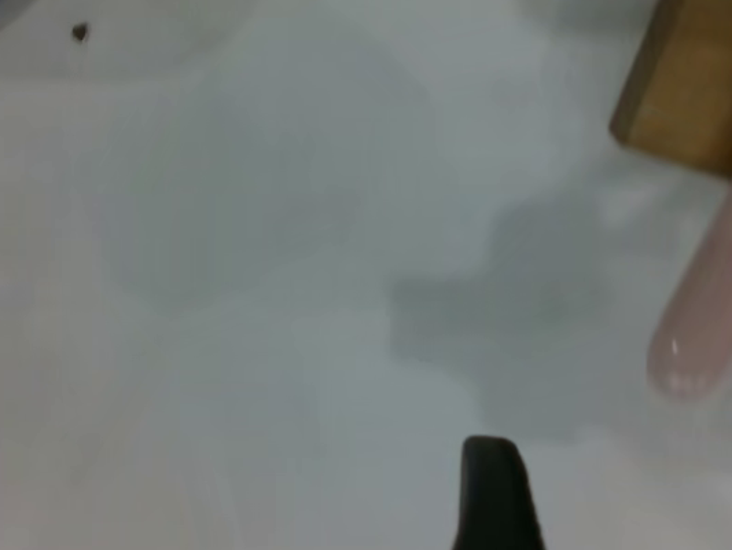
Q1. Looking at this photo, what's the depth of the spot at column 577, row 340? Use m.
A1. 0.206 m

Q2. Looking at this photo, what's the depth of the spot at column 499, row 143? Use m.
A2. 0.198 m

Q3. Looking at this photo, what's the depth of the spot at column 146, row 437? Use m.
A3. 0.234 m

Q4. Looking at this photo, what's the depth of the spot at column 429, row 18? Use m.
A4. 0.194 m

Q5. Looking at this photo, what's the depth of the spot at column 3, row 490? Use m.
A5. 0.247 m

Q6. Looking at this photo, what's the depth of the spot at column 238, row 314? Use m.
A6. 0.221 m

